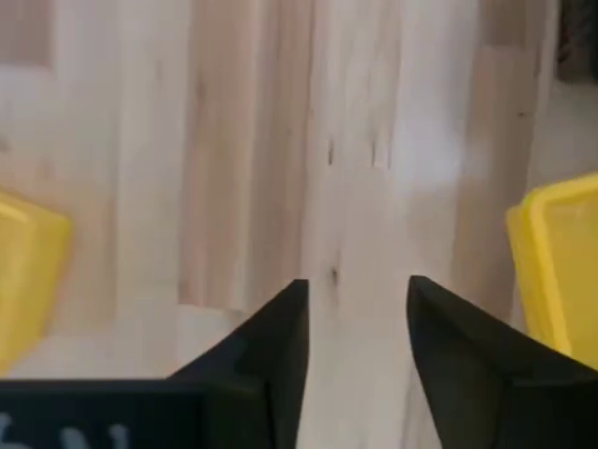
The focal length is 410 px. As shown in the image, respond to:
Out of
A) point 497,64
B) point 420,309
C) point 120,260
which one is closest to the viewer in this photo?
point 420,309

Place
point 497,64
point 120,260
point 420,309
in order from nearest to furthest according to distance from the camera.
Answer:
point 420,309, point 497,64, point 120,260

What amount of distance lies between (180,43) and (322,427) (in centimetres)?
26.7

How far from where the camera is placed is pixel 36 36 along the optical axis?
0.266 metres

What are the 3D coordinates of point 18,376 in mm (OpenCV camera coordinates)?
(-196, 106, 289)

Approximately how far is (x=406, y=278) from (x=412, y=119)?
0.100 m

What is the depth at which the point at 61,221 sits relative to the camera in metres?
0.257

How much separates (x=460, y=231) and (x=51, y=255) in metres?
0.254

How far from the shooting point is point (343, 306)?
0.860ft

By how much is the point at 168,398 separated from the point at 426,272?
23.9 centimetres

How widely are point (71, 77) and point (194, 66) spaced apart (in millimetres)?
82

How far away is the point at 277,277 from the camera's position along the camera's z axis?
0.868 ft

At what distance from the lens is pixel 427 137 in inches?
9.73

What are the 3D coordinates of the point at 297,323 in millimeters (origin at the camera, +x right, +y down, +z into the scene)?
(0, 19, 79)

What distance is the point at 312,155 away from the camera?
255 millimetres

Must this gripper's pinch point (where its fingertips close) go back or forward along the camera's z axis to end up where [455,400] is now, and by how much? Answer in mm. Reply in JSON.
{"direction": "back", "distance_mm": 34}

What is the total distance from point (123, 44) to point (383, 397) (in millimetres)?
284

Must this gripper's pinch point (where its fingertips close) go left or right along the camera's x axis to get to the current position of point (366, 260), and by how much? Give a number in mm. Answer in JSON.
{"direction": "right", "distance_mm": 28}

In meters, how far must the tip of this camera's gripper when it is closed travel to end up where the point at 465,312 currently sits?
0.033

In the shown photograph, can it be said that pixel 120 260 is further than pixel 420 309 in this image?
Yes

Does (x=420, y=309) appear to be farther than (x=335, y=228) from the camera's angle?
No

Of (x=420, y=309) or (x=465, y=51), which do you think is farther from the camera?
(x=465, y=51)

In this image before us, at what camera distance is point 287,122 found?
0.255 m

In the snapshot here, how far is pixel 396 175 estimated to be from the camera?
0.824 ft

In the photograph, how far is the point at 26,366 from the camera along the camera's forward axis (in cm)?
28.8

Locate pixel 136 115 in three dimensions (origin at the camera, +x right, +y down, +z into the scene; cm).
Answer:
(-10.4, -7.0, 26.4)

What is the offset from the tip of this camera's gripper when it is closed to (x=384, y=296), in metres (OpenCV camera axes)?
(0.039, 0.027, 0.150)
